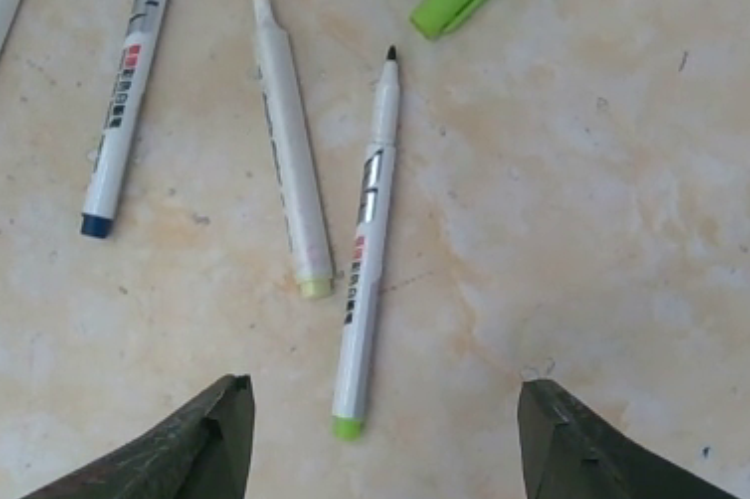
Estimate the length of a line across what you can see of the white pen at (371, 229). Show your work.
Physical span ≈ 13.4 cm
Endpoints: (346, 440), (393, 49)
Span in pixels = √((393 − 346)² + (440 − 49)²) = 394 px
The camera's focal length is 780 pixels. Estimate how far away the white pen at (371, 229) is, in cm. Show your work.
Distance from the camera = focal length × physical span ÷ span in pixels = 780 × 13.4 ÷ 394 = 26.5 cm
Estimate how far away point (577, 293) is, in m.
0.266
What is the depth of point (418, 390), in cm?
26.9
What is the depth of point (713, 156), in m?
0.264
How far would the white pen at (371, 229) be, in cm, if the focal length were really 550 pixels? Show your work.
Distance from the camera = focal length × physical span ÷ span in pixels = 550 × 13.4 ÷ 394 = 18.7 cm
